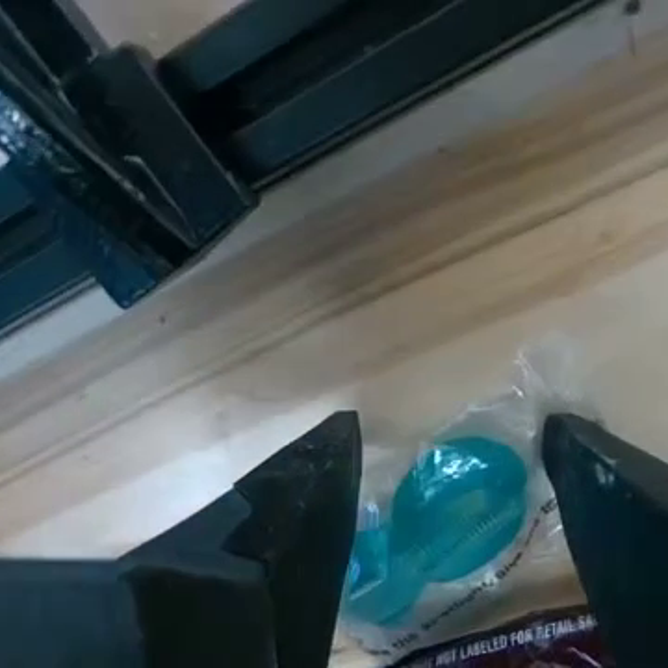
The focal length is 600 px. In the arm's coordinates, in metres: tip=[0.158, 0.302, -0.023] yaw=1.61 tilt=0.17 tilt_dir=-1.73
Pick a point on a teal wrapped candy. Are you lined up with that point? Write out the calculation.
Teal wrapped candy: pixel (442, 516)
Where the gripper would land: (468, 444)
Offset right in the picture ≈ -0.003 m
Offset up in the picture ≈ -0.006 m
Picture right, in the arm's axes = (cos(yaw), sin(yaw)) = (cos(1.61), sin(1.61)) = (-0.039, 0.999)
Picture up, in the arm's axes = (-sin(yaw), cos(yaw)) = (-0.999, -0.039)
Move = offset right · picture right + offset up · picture up = -0.003 · (-0.039, 0.999) + (-0.006) · (-0.999, -0.039) = (0.006, -0.003) m
Target = tip + move = (0.158, 0.302) + (0.006, -0.003) = (0.164, 0.299) m
Distance to move = √(0.006² + (-0.003)²) = 0.007 m
Lined up (within 0.02 m)? 0.007 < 0.02, so yes
